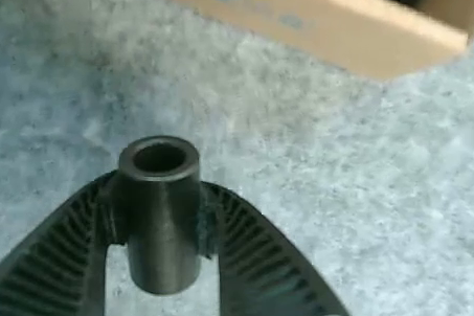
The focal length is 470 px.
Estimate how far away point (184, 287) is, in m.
0.122
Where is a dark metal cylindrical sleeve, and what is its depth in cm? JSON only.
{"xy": [160, 183], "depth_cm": 10.4}
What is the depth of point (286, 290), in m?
0.086
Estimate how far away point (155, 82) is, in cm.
16.1
